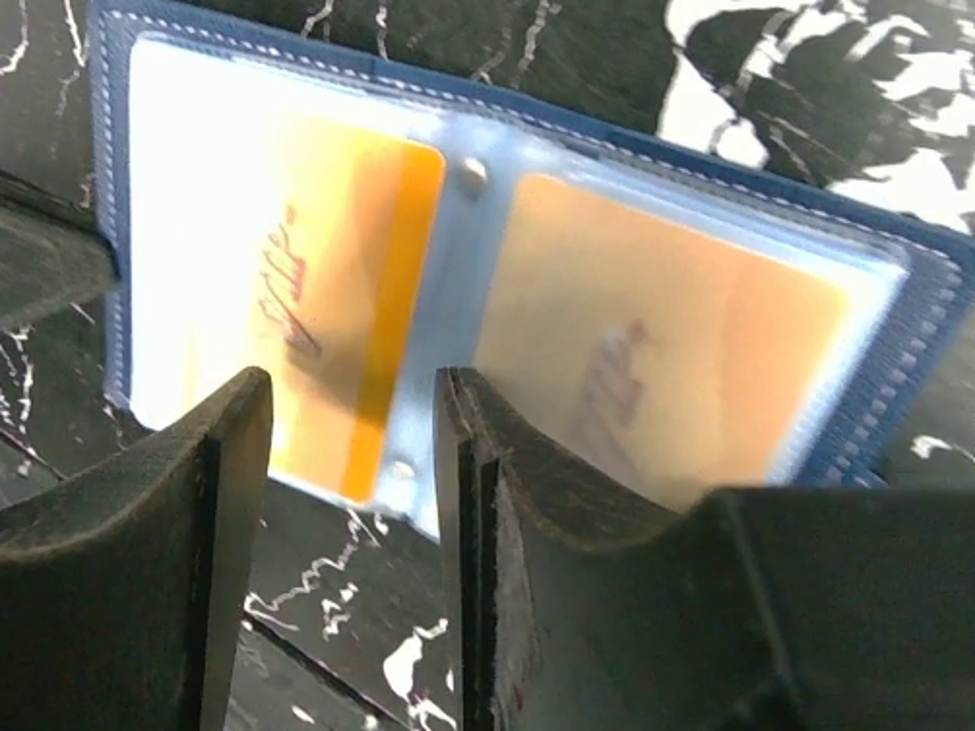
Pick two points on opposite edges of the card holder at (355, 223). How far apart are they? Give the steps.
Real span ≈ 16.0 cm
Edges: (100, 194), (883, 443)
Apparent span = sqrt((883 - 100)^2 + (443 - 194)^2) = 822 px
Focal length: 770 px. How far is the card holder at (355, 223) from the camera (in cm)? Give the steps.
Distance = focal length * real span / apparent span = 770 * 16.0 / 822 = 15.0 cm
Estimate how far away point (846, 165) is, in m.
0.113
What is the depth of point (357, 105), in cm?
13.7
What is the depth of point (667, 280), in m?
0.125
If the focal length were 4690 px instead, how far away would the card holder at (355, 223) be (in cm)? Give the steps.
Distance = focal length * real span / apparent span = 4690 * 16.0 / 822 = 91.3 cm
